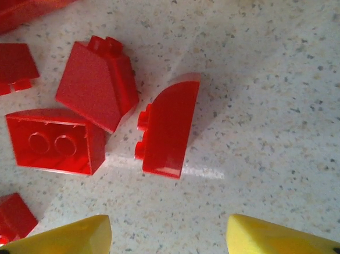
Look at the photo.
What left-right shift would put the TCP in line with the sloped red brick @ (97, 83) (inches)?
left by 1.2

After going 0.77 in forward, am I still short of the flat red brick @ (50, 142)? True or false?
True

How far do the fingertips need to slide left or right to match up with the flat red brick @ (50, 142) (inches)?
left by 2.5

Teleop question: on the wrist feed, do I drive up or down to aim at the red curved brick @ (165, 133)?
up

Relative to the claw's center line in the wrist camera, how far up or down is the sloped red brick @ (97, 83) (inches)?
up by 2.0

